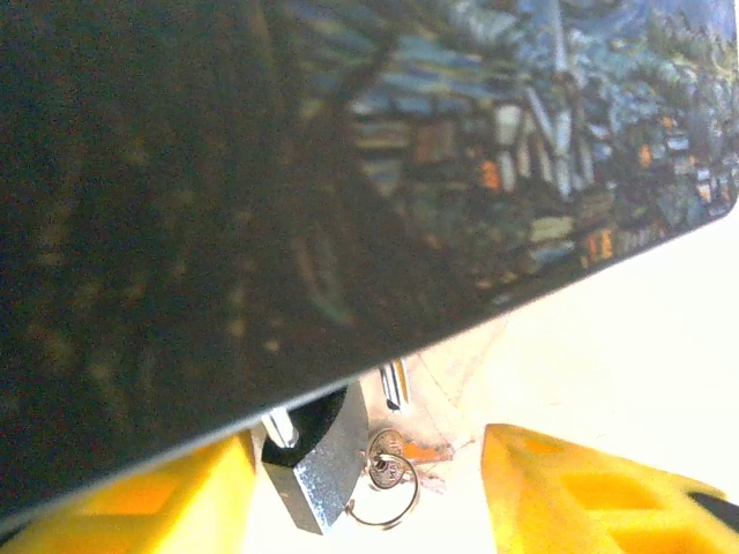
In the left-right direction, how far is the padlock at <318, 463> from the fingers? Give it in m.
Left: 0.009 m
